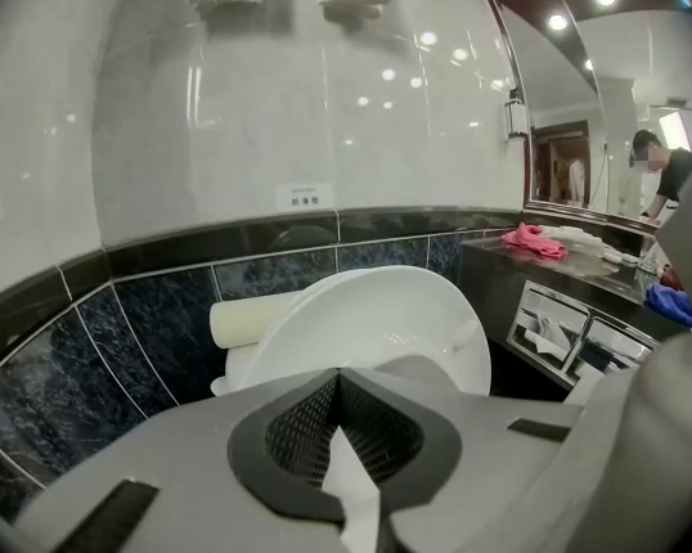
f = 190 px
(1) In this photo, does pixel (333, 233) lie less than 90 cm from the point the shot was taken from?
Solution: yes
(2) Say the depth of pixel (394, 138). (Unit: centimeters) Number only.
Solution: 33
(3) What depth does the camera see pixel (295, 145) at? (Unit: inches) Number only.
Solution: 11
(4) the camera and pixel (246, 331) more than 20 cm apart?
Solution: yes
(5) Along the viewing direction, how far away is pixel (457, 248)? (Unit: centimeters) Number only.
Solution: 48
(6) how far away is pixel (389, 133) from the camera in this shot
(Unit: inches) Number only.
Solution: 13
